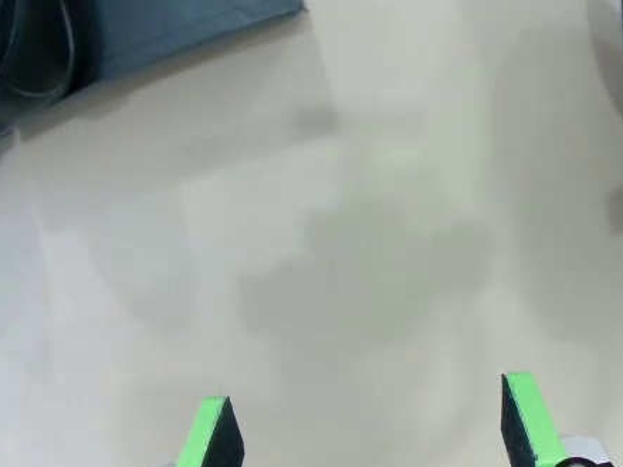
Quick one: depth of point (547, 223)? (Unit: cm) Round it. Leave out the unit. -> 32
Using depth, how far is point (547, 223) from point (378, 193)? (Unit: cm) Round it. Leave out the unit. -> 12
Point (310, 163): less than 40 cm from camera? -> Yes.
